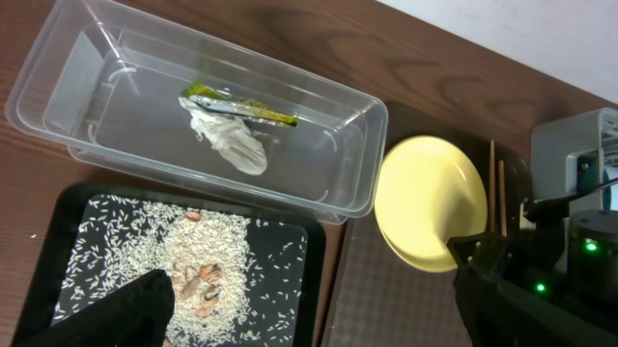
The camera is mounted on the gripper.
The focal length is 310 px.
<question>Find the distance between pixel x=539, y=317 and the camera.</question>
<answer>~62 millimeters</answer>
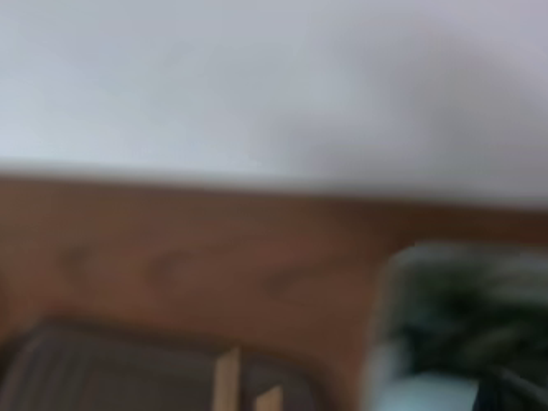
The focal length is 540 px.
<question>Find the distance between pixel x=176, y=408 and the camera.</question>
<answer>~410 millimeters</answer>
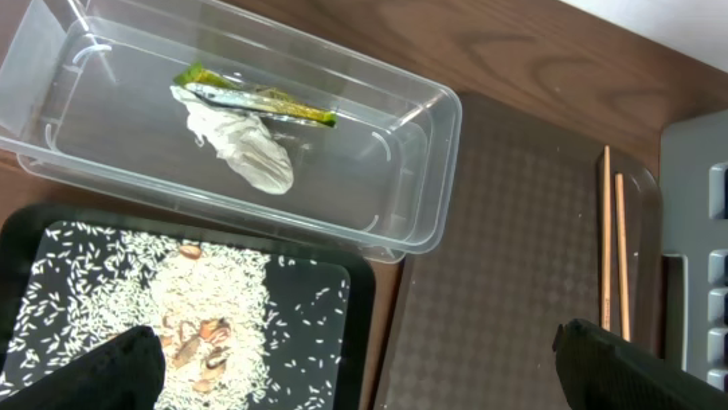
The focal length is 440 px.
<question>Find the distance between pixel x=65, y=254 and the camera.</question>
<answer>~326 millimeters</answer>
